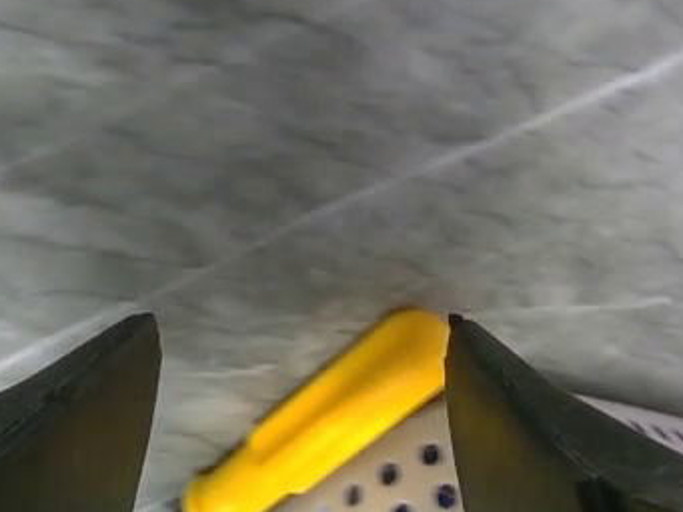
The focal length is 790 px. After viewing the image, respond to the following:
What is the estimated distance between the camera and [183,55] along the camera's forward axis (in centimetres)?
11.4

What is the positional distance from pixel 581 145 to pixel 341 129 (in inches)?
1.99

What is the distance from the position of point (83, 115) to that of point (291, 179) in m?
0.038

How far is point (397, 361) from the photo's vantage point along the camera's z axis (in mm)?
175

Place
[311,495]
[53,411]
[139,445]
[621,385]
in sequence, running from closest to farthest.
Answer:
[53,411]
[139,445]
[311,495]
[621,385]

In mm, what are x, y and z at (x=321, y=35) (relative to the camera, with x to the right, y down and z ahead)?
(-3, -33, 118)

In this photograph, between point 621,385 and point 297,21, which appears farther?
point 621,385

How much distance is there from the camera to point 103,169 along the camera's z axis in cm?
12.5

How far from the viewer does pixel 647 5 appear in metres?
0.132

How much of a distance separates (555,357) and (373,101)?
11.1cm

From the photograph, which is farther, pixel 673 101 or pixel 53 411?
pixel 673 101

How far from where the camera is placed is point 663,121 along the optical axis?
0.155 m

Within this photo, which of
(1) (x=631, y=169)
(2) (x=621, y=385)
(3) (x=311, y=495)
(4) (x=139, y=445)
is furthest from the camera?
(2) (x=621, y=385)

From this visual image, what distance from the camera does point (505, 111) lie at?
141mm

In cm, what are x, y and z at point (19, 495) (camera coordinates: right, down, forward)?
(-3.5, 2.6, 8.4)

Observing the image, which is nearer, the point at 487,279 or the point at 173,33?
the point at 173,33

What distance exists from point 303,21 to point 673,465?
77 mm

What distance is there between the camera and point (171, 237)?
0.141m

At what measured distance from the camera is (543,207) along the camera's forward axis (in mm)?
164

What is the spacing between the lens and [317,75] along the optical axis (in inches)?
4.87

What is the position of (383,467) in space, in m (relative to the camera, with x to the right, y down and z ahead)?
(0.010, 0.052, 0.197)

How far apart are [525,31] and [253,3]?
0.151 ft

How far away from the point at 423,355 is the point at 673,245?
0.222ft
